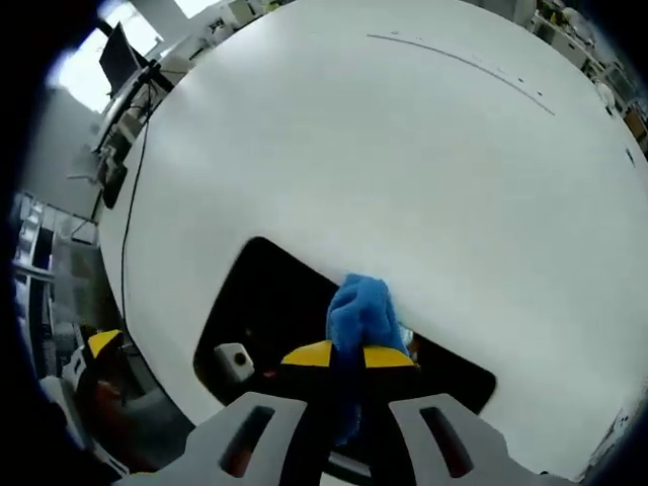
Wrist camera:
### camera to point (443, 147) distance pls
5.9 in

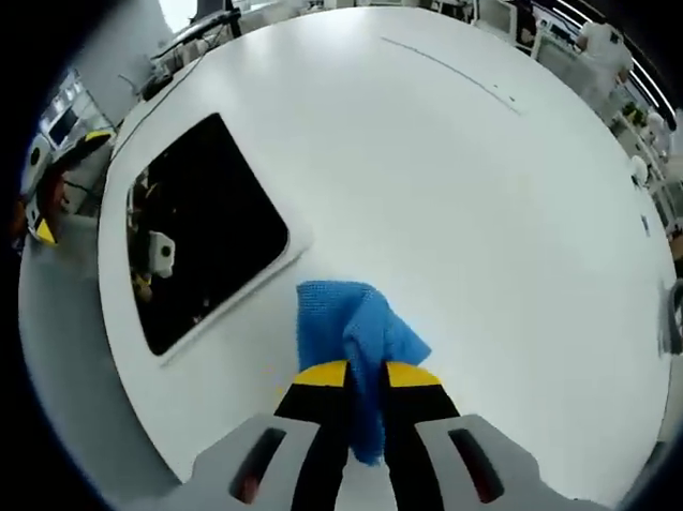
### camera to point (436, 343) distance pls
4.8 in

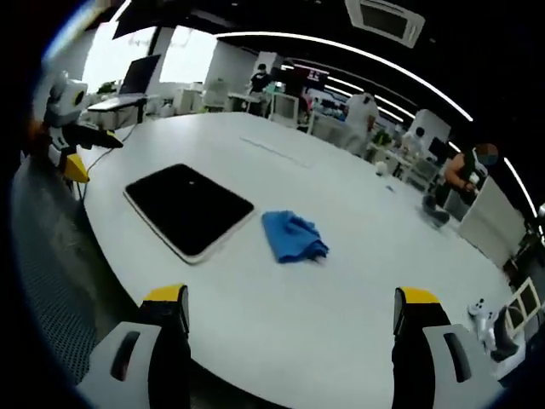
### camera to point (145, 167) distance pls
12.6 in

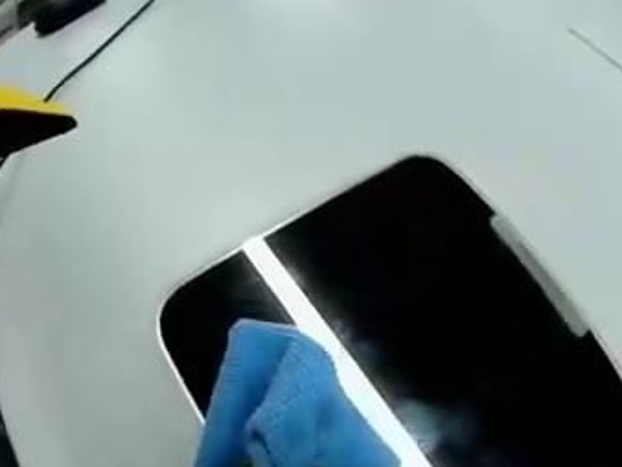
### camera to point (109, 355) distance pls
5.7 in

